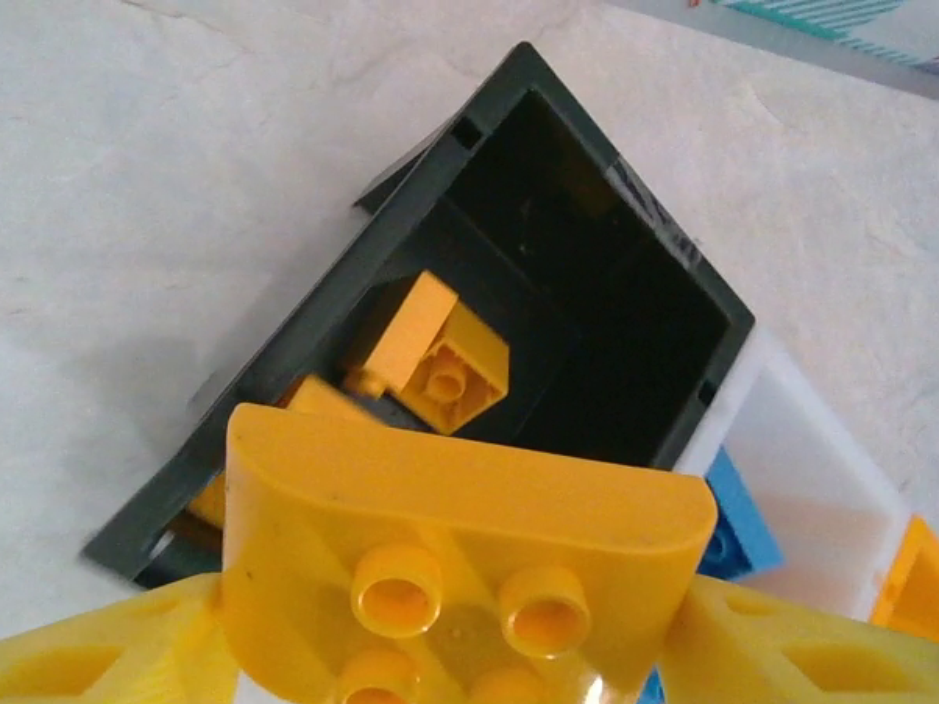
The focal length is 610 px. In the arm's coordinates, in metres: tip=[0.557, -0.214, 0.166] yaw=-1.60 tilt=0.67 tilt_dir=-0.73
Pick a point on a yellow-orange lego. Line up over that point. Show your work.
Yellow-orange lego: at (453, 515)
Going straight down, the gripper lands at: (448, 608)
Gap right in the picture ≈ -0.009 m
Gap up in the picture ≈ 0.019 m
Picture right, in the arm's axes = (cos(yaw), sin(yaw)) = (cos(-1.60), sin(-1.60)) = (-0.029, -1.000)
Picture up, in the arm's axes = (-sin(yaw), cos(yaw)) = (1.000, -0.029)
Move = gap right × picture right + gap up × picture up = -0.009 × (-0.029, -1.000) + 0.019 × (1.000, -0.029) = (0.019, 0.008) m
Goal = tip + move = (0.557, -0.214) + (0.019, 0.008) = (0.576, -0.206) m
Distance to move = √(0.019² + 0.008²) = 0.021 m
Lined up before moving (within 0.02 m)? 0.021 ≥ 0.02, so no
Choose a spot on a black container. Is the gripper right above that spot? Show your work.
Black container: at (624, 297)
Going straight down, the gripper lands at: (448, 608)
Gap right in the picture ≈ 0.118 m
Gap up in the picture ≈ 0.069 m
Picture right, in the arm's axes = (cos(yaw), sin(yaw)) = (cos(-1.60), sin(-1.60)) = (-0.029, -1.000)
Picture up, in the arm's axes = (-sin(yaw), cos(yaw)) = (1.000, -0.029)
Move = gap right × picture right + gap up × picture up = 0.118 × (-0.029, -1.000) + 0.069 × (1.000, -0.029) = (0.066, -0.120) m
Goal = tip + move = (0.557, -0.214) + (0.066, -0.120) = (0.623, -0.334) m
Distance to move = √(0.066² + (-0.120)²) = 0.137 m
Lined up (within 0.02 m)? 0.137 ≥ 0.02, so no
